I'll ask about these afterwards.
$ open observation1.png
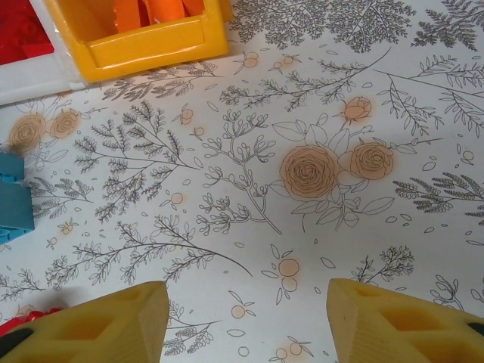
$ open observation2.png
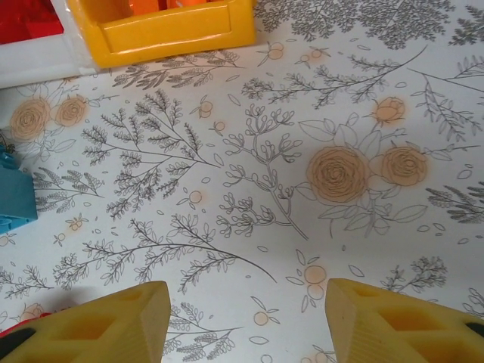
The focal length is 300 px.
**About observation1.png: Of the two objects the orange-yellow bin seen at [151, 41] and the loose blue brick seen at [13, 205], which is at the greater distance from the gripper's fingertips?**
The loose blue brick.

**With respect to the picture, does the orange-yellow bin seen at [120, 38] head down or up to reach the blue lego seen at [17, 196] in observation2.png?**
Down.

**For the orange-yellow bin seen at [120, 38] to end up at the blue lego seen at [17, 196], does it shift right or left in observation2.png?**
Left.

